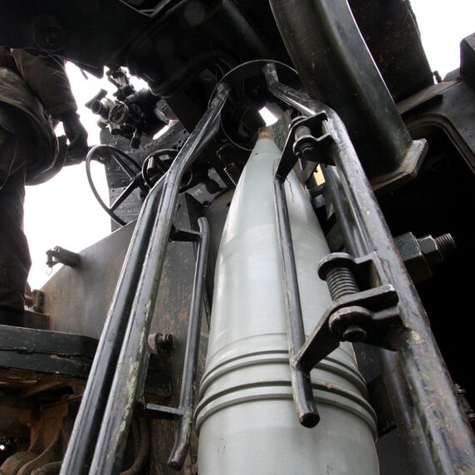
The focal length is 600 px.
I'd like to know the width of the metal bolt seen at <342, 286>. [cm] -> About 3.8 centimeters.
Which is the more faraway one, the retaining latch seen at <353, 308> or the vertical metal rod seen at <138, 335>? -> The vertical metal rod.
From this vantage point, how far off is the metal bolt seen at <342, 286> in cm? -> About 74.6 centimeters.
